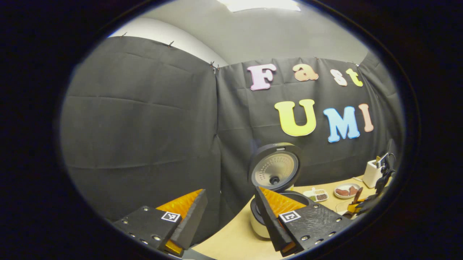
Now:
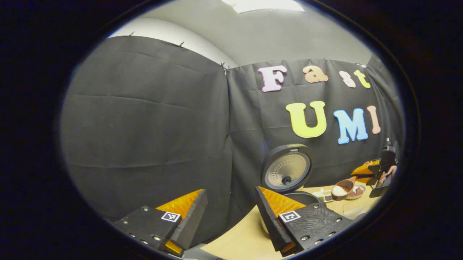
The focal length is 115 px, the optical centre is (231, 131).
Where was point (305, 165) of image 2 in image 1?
[293, 165]
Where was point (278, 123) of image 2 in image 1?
[266, 122]
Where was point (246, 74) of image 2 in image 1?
[235, 73]
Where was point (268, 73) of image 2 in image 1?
[257, 71]
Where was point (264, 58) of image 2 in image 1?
[254, 57]
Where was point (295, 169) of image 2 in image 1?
[283, 169]
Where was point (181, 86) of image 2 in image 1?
[168, 86]
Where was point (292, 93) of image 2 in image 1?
[281, 92]
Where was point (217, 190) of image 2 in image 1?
[207, 190]
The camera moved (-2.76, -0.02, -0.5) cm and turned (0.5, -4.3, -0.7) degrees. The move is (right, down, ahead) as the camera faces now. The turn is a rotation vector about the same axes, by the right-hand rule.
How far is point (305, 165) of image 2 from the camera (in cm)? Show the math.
Same point in image 1: (293, 165)
Lens distortion: too large to triangulate
Estimated depth ≈ 41.1 cm
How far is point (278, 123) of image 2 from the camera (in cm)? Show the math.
Same point in image 1: (266, 122)
Lens distortion: small
With the camera's turn undone = (266, 122) rotated by (-0.5, 4.3, 0.7) degrees = (276, 123)
Shift in x = 276 - 278 = -2 px, too small to triangulate
Estimated depth ≈ 91.6 cm
